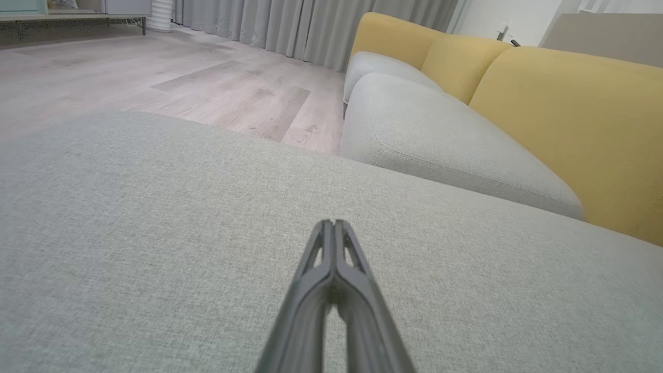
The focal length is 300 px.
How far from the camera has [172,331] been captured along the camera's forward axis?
14.7cm

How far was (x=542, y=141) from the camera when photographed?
955 mm

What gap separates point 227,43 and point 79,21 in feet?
4.22

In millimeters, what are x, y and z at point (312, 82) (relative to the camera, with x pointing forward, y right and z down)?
(2561, -165, -879)

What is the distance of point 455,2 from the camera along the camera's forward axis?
3179mm

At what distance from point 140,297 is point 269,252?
0.268 feet

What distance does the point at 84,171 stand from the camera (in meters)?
0.24

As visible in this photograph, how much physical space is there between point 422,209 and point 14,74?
1.79 metres

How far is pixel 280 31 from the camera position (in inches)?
133.50

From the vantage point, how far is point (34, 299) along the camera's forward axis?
0.469 ft

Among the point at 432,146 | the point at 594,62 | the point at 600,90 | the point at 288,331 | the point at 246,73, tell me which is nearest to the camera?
the point at 288,331

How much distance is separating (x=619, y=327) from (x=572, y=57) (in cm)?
112.2

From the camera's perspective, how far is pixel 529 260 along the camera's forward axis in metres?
0.28

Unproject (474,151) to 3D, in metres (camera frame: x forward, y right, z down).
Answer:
(0.695, 0.336, -0.083)

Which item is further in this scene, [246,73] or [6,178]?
[246,73]

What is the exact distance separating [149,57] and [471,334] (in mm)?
2370

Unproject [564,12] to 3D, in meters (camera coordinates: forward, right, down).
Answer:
(1.524, 1.213, -0.907)

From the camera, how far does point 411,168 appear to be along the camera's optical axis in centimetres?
62.5

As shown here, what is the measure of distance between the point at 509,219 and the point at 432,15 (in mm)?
3551

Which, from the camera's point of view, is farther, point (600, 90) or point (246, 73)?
point (246, 73)

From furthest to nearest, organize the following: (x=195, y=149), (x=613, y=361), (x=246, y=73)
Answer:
(x=246, y=73), (x=195, y=149), (x=613, y=361)

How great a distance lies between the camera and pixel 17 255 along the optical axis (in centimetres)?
16.1

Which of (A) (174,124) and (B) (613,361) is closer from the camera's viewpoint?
(B) (613,361)
